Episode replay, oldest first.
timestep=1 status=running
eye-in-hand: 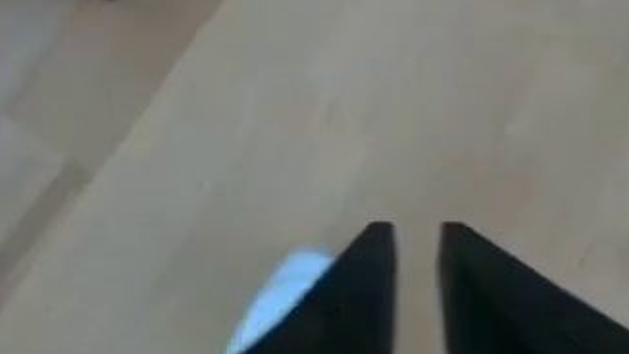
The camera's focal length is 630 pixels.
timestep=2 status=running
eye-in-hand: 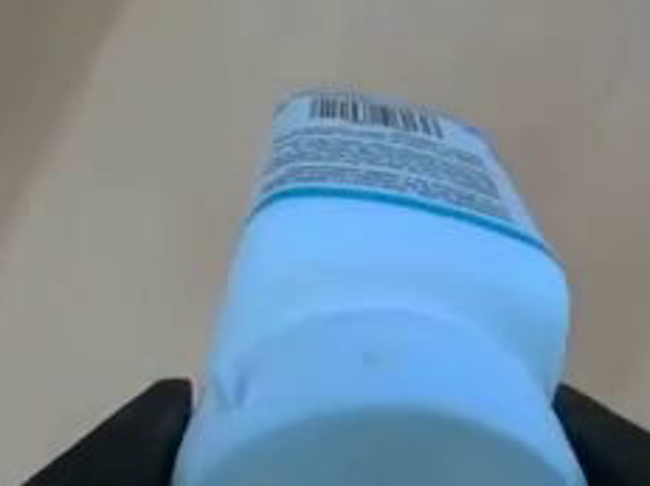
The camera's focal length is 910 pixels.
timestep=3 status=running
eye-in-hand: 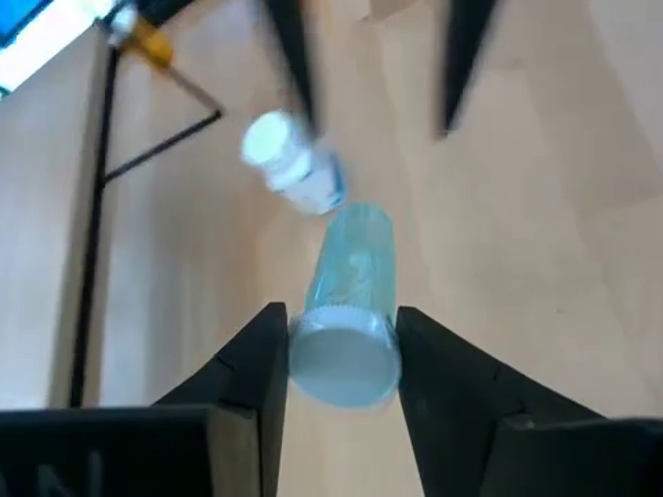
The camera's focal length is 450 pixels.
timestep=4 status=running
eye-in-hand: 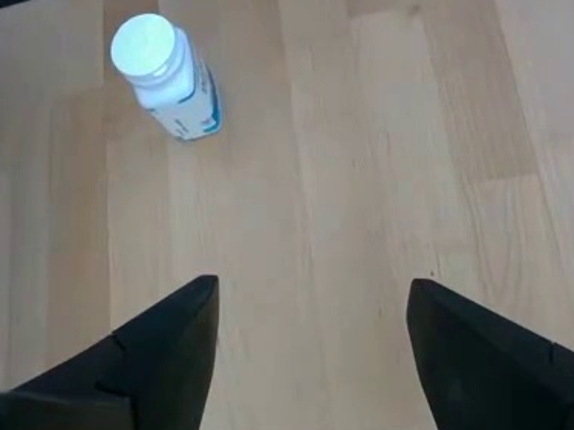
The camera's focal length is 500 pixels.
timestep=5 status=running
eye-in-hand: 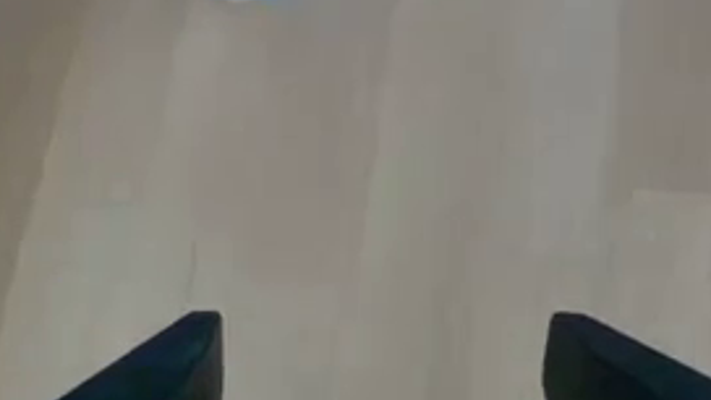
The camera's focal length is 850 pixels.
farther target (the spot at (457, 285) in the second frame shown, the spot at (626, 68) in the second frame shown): The spot at (626, 68) in the second frame shown.
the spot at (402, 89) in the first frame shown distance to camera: 28.3 cm.
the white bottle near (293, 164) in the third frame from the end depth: 30.8 cm.
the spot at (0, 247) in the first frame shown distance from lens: 26.3 cm.
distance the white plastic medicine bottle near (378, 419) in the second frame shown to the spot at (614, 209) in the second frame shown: 22.0 cm.
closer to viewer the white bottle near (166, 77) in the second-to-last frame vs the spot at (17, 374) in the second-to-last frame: The white bottle near (166, 77) in the second-to-last frame.
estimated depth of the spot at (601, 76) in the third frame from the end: 29.0 cm.
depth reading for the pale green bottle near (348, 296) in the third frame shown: 10.0 cm.
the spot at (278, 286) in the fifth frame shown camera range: 34.4 cm.
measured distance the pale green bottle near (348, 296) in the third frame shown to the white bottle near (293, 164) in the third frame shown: 22.1 cm.
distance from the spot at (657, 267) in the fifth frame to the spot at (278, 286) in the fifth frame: 15.1 cm.
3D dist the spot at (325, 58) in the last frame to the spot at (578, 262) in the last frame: 13.8 cm.
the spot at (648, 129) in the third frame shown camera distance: 26.8 cm.
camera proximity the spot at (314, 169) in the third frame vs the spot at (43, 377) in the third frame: The spot at (43, 377) in the third frame.
